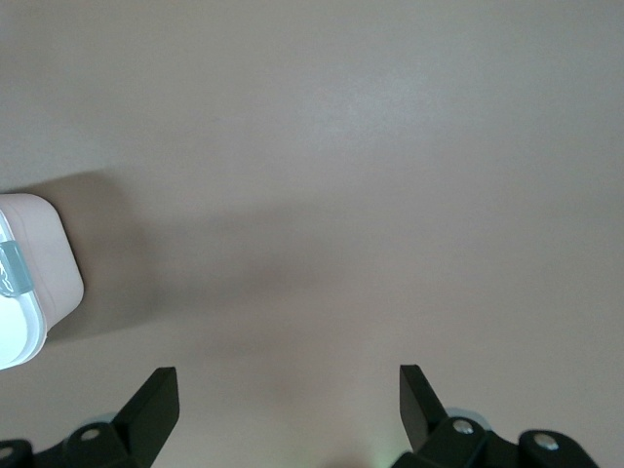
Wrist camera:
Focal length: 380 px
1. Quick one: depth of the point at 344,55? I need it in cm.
~52.8 cm.
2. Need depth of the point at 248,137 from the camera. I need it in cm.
~55.5 cm.
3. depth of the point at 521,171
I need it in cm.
~56.1 cm.
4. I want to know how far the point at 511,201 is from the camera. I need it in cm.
~57.1 cm.
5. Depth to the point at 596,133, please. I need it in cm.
~54.7 cm.
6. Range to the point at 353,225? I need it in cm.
~58.2 cm.
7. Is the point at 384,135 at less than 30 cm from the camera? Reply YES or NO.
NO.
